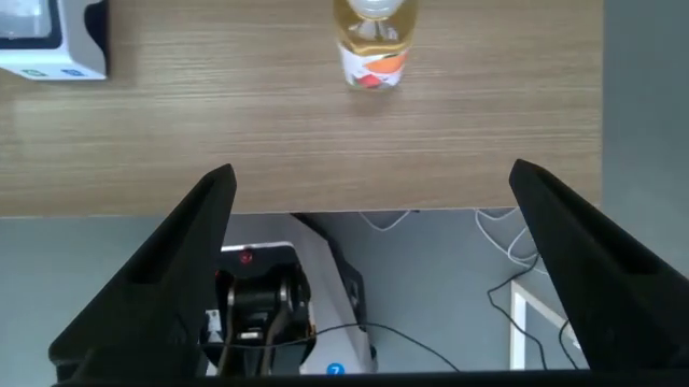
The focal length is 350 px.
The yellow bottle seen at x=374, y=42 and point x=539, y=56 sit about 23.2 centimeters from each other.
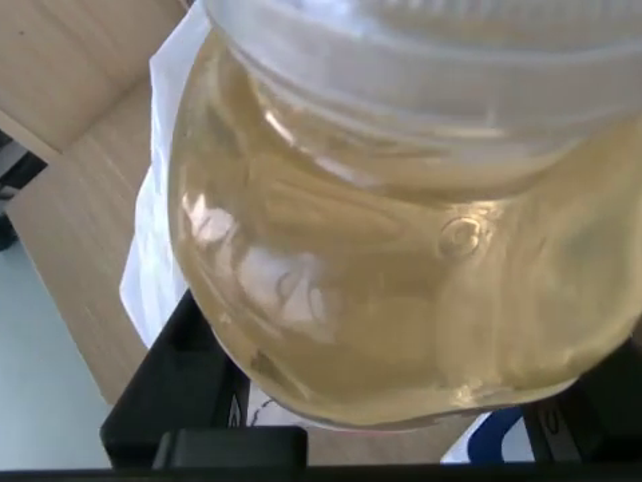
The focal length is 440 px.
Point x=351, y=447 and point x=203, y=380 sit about 22.6 centimeters from each other.
